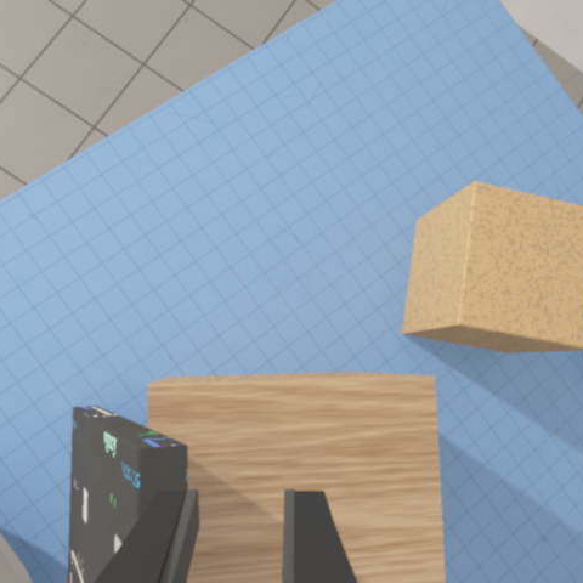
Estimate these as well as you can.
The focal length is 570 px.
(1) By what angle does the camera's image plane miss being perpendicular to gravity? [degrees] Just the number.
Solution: 12
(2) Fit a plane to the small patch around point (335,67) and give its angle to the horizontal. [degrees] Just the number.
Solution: 0
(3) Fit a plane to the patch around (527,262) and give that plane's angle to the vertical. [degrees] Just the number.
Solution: 90
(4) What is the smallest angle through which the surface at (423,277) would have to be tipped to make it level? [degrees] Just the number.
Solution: 90
